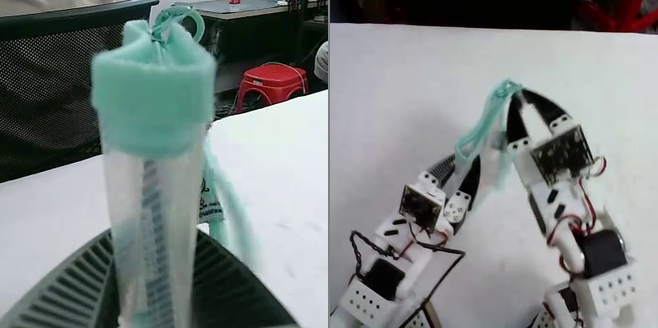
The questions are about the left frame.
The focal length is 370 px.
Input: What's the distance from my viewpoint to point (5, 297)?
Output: Approximately 289 mm.
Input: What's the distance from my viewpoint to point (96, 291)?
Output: Approximately 95 mm.
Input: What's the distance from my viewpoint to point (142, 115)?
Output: Approximately 81 mm.
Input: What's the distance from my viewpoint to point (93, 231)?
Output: Approximately 336 mm.
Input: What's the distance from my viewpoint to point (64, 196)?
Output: Approximately 390 mm.
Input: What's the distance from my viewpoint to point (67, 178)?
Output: Approximately 418 mm.
